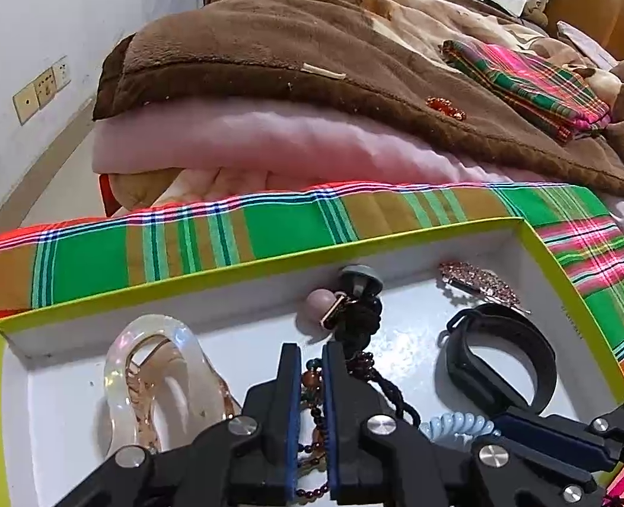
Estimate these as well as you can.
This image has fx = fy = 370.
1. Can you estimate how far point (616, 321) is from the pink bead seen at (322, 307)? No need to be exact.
22 cm.
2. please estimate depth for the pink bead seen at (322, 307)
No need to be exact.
16 cm.
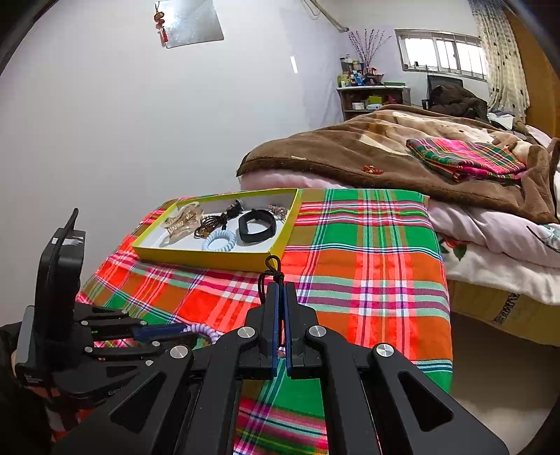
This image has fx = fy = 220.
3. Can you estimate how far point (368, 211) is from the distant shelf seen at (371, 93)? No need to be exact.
222 cm.
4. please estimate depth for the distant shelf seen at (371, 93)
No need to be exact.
175 cm.
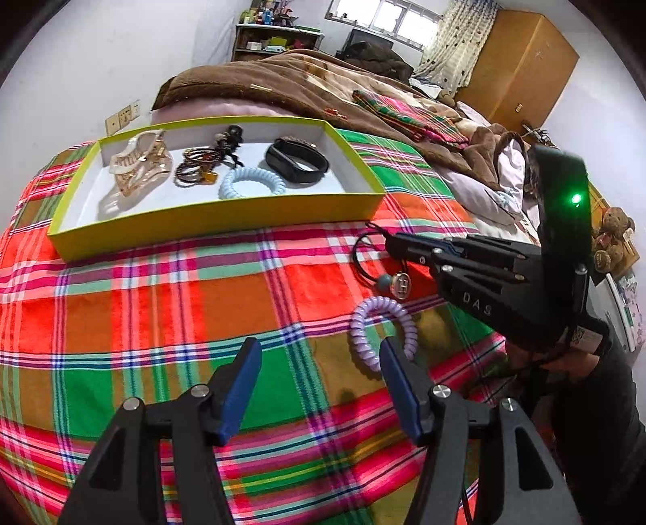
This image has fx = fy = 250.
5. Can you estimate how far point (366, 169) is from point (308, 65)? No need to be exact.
70 cm.
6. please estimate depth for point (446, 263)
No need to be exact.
15 cm.
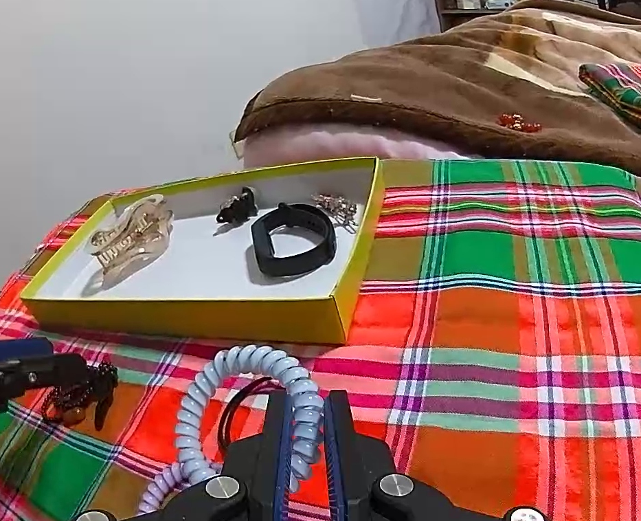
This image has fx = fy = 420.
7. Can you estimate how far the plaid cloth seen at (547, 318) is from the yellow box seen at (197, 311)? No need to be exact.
19 cm.
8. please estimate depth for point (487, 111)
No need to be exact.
48 cm.
